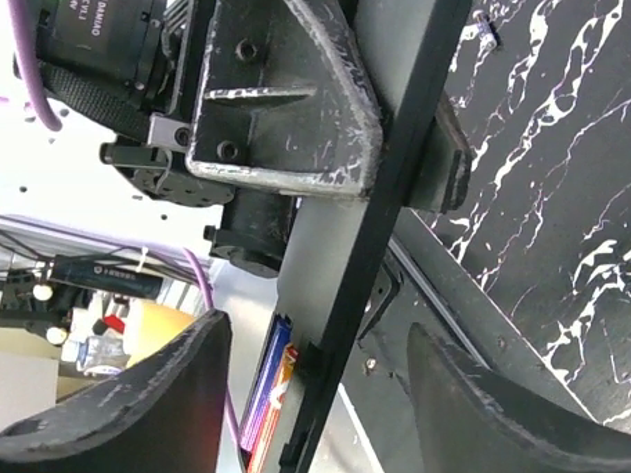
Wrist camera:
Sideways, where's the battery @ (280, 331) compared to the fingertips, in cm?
Left by 0.9 centimetres.

